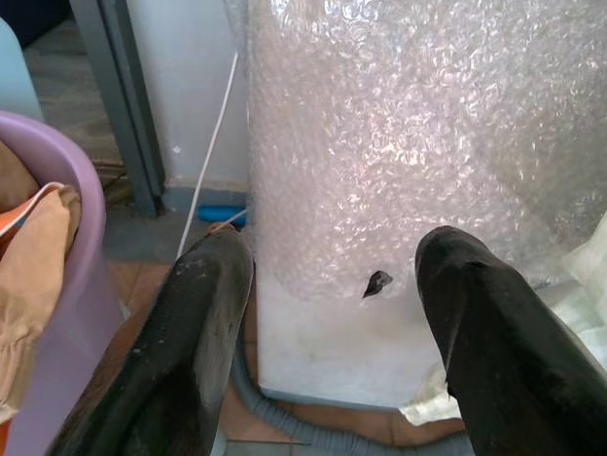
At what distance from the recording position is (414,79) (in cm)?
23.8

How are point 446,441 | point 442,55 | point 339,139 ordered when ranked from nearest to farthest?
point 442,55 → point 339,139 → point 446,441

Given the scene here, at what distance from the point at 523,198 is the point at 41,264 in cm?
30.8

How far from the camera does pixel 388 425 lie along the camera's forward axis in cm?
77.9

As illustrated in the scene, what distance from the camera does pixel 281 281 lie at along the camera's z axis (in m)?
0.391

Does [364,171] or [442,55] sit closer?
[442,55]

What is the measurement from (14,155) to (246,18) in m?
0.226

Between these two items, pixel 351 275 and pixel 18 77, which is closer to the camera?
pixel 351 275

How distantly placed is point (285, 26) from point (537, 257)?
0.806 ft

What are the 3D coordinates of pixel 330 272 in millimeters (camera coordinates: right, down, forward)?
(24, 39, 352)

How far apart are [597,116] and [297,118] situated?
0.622ft

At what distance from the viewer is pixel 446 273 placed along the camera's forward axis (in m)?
0.083

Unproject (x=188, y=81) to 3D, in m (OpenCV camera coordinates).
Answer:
(-0.251, -0.319, 0.857)

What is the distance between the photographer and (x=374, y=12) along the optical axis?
220 mm

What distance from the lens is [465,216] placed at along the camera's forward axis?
11.27 inches

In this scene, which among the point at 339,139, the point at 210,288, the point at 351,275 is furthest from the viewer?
the point at 351,275

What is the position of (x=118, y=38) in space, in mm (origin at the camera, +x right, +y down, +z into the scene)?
(-355, -363, 755)

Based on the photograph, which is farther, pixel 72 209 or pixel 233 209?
pixel 233 209

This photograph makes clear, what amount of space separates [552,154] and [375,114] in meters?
0.119

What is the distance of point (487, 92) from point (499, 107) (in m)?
0.013

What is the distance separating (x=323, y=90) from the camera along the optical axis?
0.256 m

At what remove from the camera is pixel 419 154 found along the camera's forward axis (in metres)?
0.265

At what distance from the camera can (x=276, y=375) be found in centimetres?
68.7
